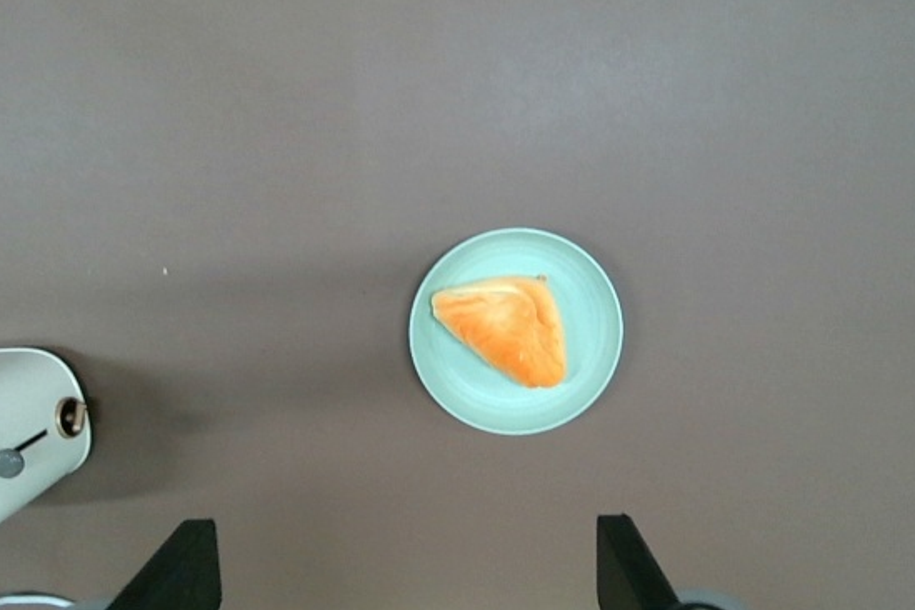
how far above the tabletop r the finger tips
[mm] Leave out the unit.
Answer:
471
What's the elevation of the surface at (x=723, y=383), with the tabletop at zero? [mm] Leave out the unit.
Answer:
0
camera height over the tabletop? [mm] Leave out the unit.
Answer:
613
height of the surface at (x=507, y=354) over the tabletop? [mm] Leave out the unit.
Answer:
31
